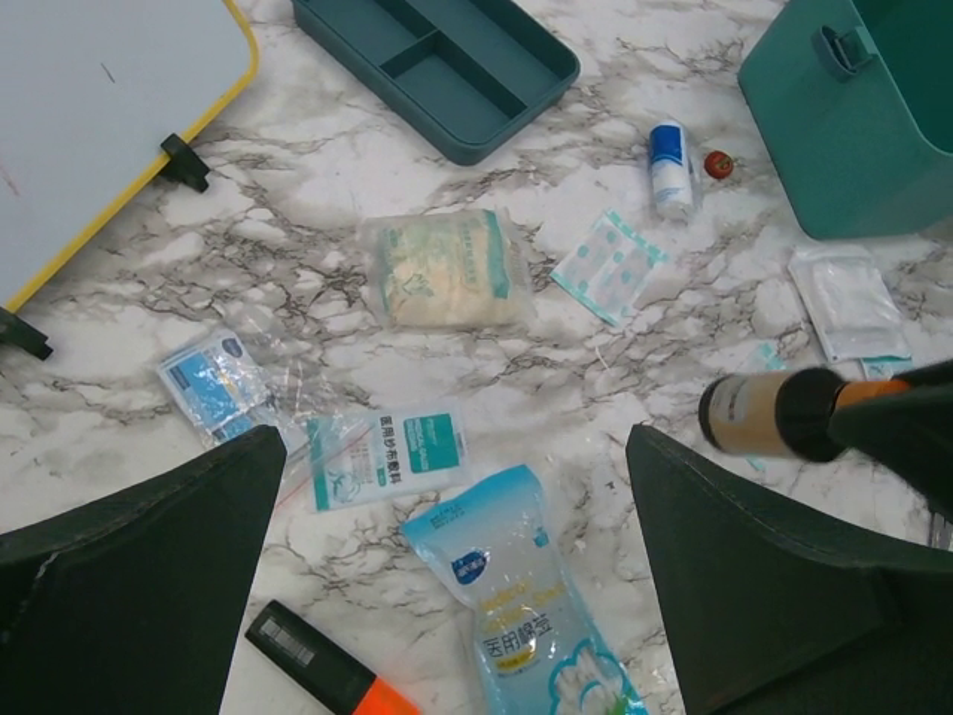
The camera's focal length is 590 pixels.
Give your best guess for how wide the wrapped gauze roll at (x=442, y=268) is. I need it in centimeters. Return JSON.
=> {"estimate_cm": 11.3}
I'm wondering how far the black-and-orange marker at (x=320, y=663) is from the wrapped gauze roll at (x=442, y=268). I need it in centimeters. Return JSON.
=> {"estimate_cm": 25.7}
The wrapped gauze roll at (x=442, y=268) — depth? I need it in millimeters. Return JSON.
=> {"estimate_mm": 411}
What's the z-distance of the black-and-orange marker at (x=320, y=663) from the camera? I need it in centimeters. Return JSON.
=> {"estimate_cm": 31.7}
